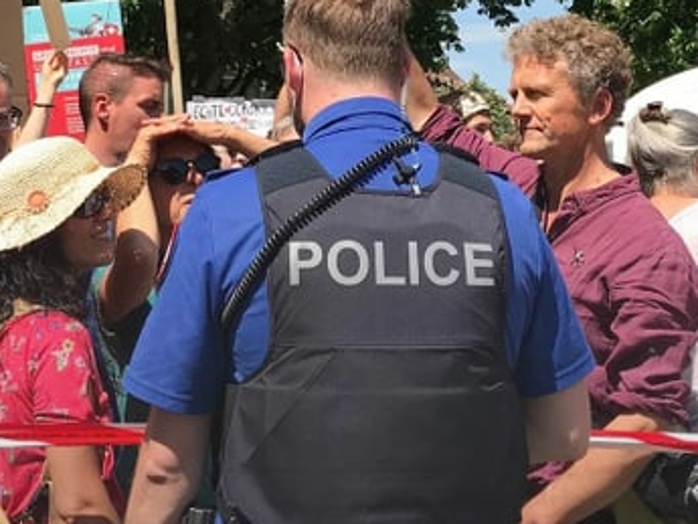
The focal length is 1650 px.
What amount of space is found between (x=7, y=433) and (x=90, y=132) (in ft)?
5.68

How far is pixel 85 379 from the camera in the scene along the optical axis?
325cm

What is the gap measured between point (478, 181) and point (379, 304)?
11.4 inches

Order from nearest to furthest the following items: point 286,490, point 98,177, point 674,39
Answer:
point 286,490, point 98,177, point 674,39

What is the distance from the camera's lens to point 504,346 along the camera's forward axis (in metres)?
2.70

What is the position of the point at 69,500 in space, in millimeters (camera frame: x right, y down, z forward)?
(-541, 461, 3208)

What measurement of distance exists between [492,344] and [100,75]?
95.8 inches

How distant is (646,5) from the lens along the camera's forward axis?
23700 mm

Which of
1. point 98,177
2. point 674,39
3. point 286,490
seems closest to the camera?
point 286,490

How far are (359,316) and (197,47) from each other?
26829 mm

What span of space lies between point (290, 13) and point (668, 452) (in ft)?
4.70

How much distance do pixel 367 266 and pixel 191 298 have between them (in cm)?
29

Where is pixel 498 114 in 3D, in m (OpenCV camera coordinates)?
(3.55, -3.50, 39.09)

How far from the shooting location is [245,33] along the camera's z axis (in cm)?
2913

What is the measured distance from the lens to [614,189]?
3.83 m

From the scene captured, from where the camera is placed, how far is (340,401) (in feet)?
8.44

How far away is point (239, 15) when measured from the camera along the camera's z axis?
2893 cm

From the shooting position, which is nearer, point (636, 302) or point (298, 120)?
point (298, 120)

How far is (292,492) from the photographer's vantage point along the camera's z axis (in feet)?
8.54

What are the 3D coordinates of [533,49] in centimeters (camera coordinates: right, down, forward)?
(45, -52, 400)

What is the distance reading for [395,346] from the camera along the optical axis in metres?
2.58

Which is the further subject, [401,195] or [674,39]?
[674,39]
